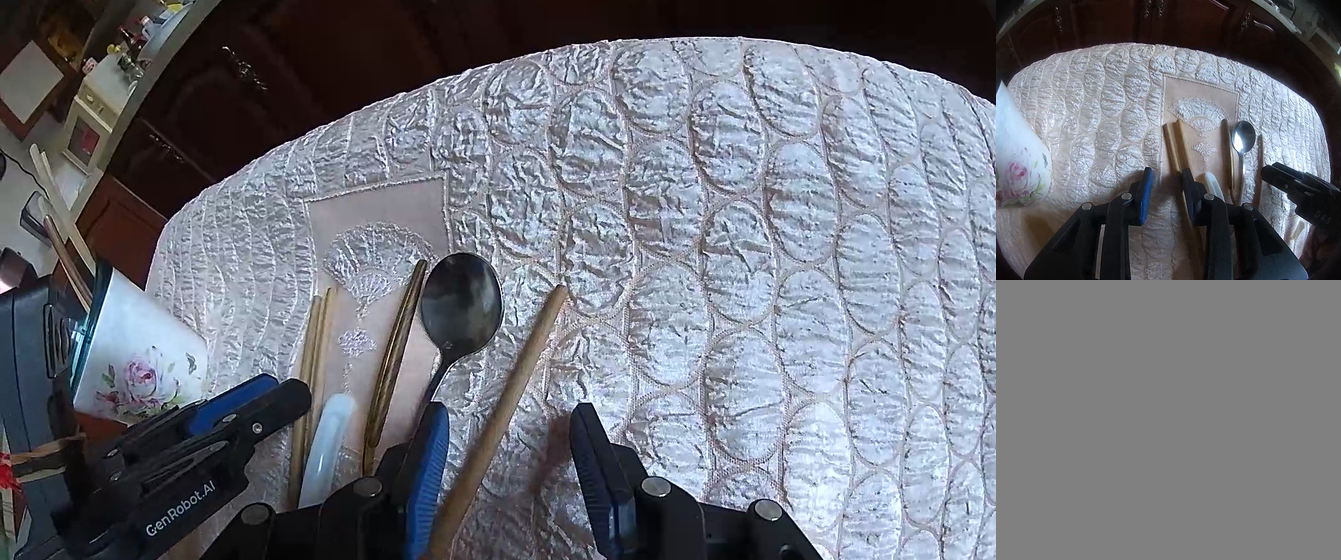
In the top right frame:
Determine whether the white ceramic spoon at (1214, 185) is positioned at a distance of less than 260 mm from the camera. Write 1 for yes and 0 for no.
Answer: 1
need distance the metal spoon at (1243, 140) to the dark chopstick at (1228, 155)
Measure in mm.
Answer: 31
Please report the distance between the lens and the dark chopstick at (1228, 155). Measure in mm.
Answer: 144
Give me the range from the camera to the metal spoon at (1243, 140). Measure in mm.
Answer: 150
Please identify which of the surface at (1248, 47) and the surface at (1100, 193) is nearest the camera.
Answer: surface at (1100, 193)
distance camera the surface at (1134, 241)
Measure in mm.
Answer: 95
